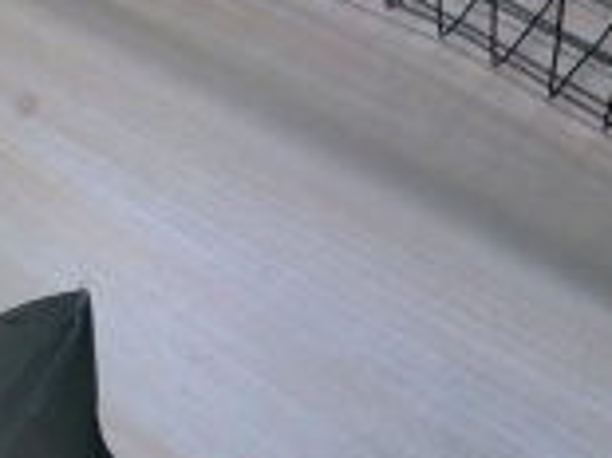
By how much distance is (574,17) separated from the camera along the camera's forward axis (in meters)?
0.18

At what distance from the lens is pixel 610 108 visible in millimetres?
166

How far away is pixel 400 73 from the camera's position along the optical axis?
0.18 m

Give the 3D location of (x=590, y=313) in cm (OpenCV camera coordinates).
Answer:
(4.9, 1.5, 14.8)

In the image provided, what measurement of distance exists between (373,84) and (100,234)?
0.06 m

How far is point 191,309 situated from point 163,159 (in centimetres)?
3.5

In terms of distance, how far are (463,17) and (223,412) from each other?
97 millimetres

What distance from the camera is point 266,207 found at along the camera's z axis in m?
0.17

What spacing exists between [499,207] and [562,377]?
0.113ft

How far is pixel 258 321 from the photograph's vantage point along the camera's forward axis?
0.16 metres

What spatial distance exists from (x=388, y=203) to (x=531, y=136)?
0.100ft

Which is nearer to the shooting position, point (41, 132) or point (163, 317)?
point (163, 317)

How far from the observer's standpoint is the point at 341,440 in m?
0.14

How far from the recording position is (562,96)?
0.17 meters

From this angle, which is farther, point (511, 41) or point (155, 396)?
point (511, 41)

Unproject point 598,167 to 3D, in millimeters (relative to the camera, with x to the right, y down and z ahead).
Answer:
(54, -11, 162)

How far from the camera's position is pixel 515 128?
16.9cm

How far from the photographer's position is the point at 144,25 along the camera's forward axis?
198 millimetres

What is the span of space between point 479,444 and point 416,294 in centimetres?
2.9

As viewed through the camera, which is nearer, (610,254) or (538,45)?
(610,254)

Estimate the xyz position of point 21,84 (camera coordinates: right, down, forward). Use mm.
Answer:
(-64, -32, 195)
